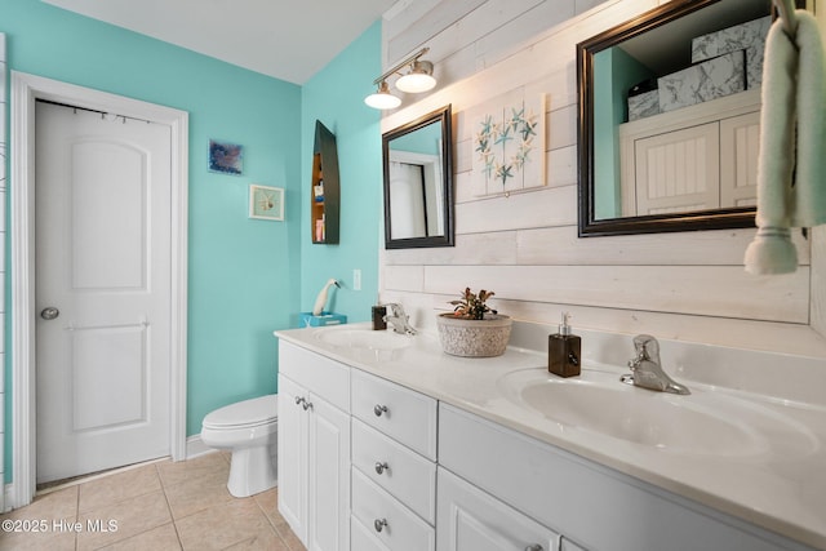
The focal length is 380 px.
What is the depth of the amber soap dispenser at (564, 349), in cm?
101.3
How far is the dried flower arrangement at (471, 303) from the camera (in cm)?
128.1
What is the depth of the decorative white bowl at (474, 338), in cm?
121.0
